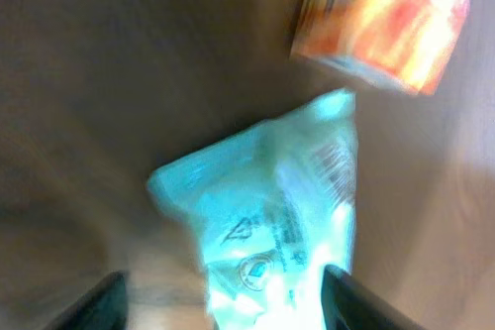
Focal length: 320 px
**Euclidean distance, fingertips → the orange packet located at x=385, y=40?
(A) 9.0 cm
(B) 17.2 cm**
(A) 9.0 cm

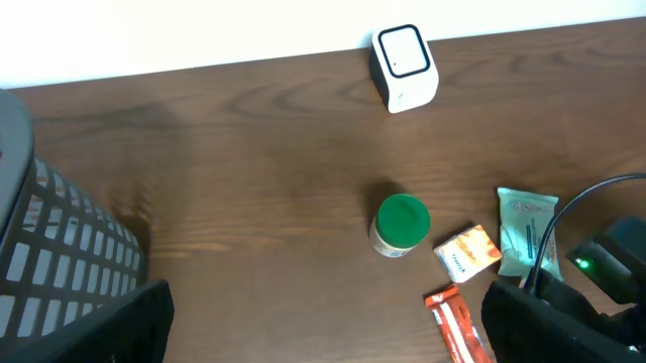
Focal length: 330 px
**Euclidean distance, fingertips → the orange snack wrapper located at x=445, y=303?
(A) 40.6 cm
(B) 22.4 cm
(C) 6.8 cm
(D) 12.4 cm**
(A) 40.6 cm

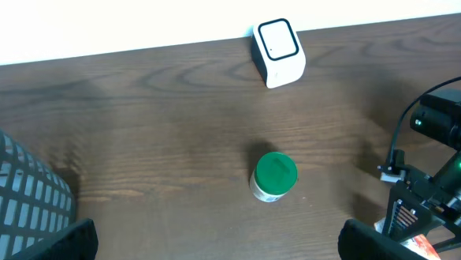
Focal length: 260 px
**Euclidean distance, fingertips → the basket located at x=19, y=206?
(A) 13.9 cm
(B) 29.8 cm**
(B) 29.8 cm

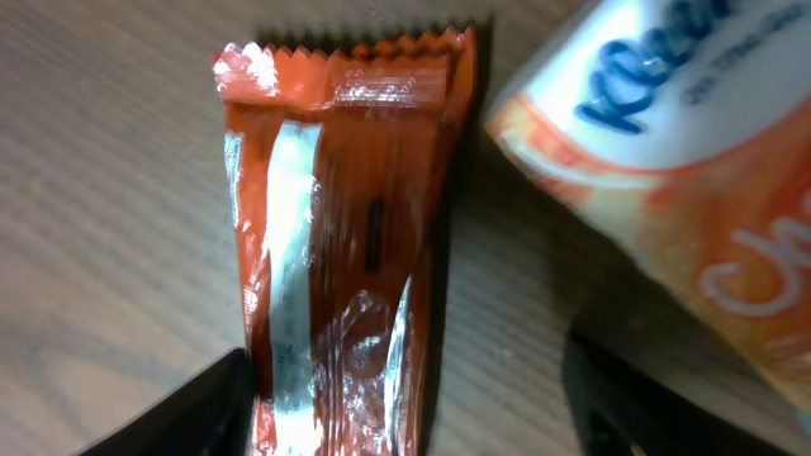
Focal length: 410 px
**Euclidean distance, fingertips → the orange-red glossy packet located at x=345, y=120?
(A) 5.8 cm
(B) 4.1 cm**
(A) 5.8 cm

